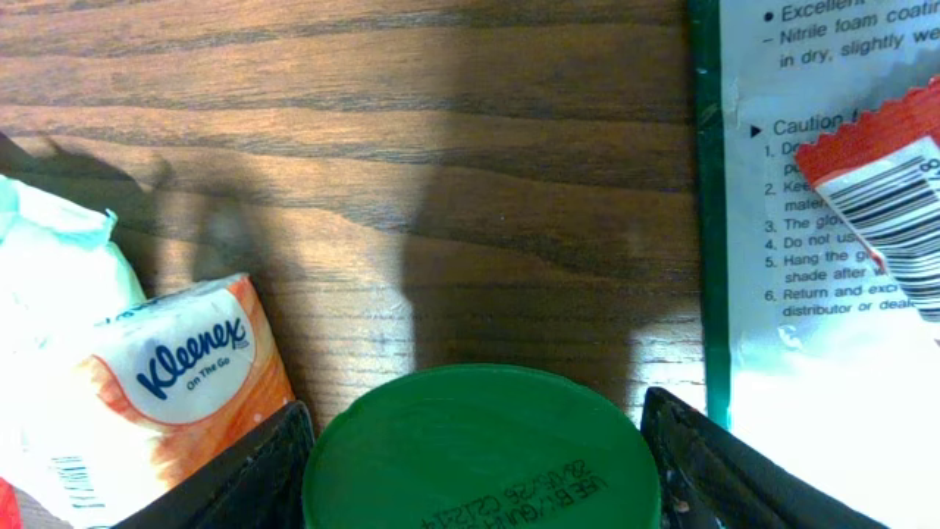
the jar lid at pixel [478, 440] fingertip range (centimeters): 1.3
